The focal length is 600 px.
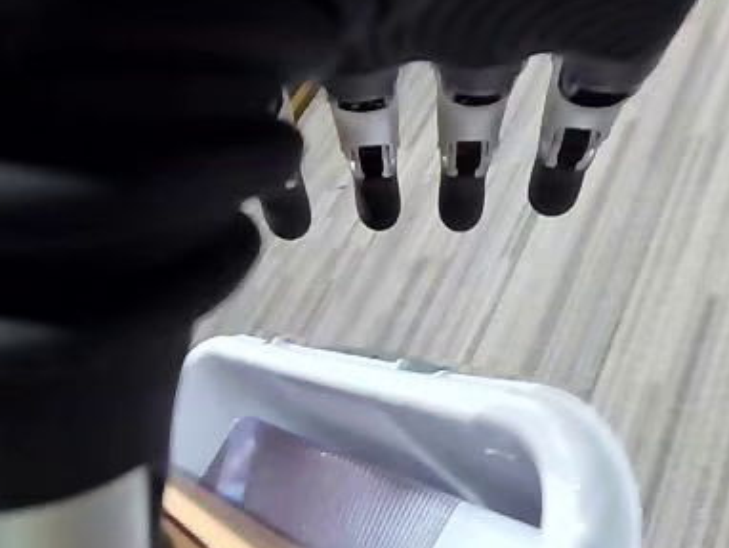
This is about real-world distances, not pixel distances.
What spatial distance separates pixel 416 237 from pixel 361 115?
3.629 ft

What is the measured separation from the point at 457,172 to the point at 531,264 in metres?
0.858

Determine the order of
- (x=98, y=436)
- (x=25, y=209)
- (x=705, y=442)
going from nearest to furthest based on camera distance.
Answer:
(x=25, y=209), (x=98, y=436), (x=705, y=442)

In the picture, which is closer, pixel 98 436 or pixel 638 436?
pixel 98 436

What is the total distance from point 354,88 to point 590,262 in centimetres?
86.6

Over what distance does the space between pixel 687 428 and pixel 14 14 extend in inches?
30.98

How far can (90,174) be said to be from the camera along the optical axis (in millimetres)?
55

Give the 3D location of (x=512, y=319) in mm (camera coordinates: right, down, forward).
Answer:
(236, 73, 956)

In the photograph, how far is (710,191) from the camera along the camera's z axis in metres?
0.851

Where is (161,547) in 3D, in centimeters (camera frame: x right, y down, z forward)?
(-4.9, 6.6, 14.6)

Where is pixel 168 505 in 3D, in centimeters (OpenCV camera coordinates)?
(-8.5, 10.1, 26.4)

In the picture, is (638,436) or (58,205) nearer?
(58,205)

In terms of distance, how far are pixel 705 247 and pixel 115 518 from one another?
872 mm

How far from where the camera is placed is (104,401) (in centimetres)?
6.7

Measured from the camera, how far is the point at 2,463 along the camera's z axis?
0.075 m

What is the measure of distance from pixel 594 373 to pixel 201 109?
2.737ft

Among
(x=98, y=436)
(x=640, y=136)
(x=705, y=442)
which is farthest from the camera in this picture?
(x=640, y=136)

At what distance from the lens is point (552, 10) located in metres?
0.084

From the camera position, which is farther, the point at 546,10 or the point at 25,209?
the point at 546,10

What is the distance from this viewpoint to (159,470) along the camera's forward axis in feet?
0.329

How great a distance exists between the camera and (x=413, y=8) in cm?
8.0

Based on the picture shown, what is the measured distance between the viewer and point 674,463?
2.243 ft

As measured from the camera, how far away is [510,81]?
12.7 centimetres
